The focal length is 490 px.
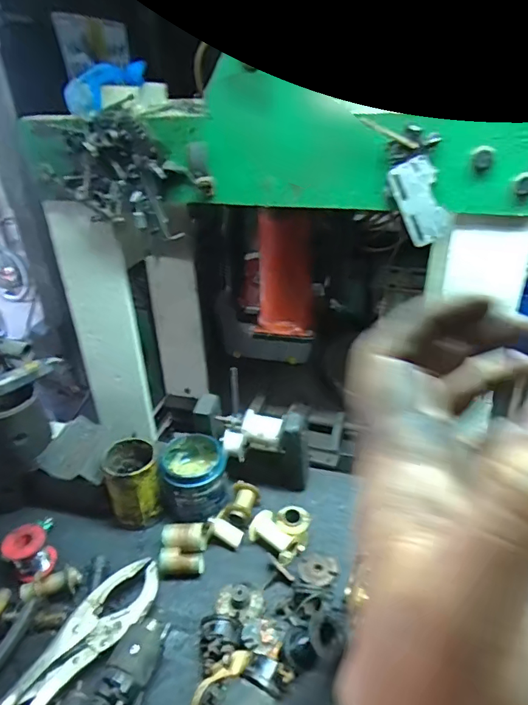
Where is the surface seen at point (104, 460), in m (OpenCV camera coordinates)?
(-0.226, 0.153, 0.687)

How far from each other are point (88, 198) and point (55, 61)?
1412 mm

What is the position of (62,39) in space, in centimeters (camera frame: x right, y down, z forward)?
(-73.9, -114.7, 178.1)

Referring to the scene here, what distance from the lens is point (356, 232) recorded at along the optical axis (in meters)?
1.056

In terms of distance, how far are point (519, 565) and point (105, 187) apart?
760mm

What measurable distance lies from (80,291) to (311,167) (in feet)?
1.525

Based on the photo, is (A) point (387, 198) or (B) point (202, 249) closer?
(A) point (387, 198)

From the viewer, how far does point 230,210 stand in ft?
2.956

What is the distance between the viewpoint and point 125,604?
1.965 ft

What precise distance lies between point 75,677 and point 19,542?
194mm

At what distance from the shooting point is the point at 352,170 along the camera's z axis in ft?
2.103

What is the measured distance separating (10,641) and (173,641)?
182 mm

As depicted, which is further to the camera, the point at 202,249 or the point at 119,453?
the point at 202,249

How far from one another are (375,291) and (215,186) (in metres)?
0.536

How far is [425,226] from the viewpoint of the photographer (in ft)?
2.054

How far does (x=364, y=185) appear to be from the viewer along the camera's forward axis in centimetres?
65.0

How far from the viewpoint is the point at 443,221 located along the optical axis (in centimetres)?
62.1

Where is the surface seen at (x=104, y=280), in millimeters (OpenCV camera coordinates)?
(-280, -127, 855)

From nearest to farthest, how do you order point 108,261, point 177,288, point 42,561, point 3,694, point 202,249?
point 3,694, point 42,561, point 108,261, point 202,249, point 177,288

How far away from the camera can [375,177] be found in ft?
2.092

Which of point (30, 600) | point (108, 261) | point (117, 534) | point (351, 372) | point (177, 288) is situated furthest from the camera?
point (177, 288)

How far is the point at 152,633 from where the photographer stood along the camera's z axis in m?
0.558

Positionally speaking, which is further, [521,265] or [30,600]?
[521,265]
